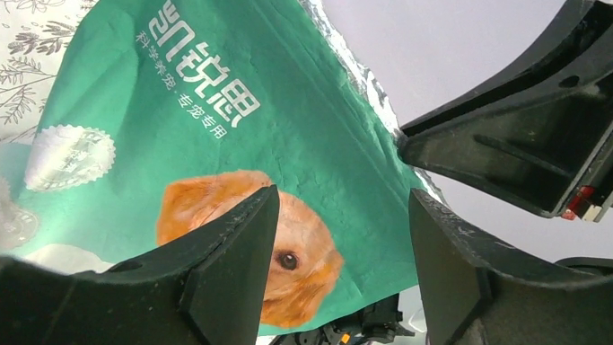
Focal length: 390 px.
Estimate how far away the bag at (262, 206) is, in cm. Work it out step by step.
Actual size ≈ 20.9 cm
Edges: (68, 48), (376, 299)
Apparent size = √((376 − 68)² + (299 − 48)²) = 397 px
Depth = focal length × actual size ÷ apparent size = 390 × 20.9 ÷ 397 = 20.5 cm
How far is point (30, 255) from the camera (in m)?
0.210
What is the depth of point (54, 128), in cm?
18.1
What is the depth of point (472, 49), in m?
0.710
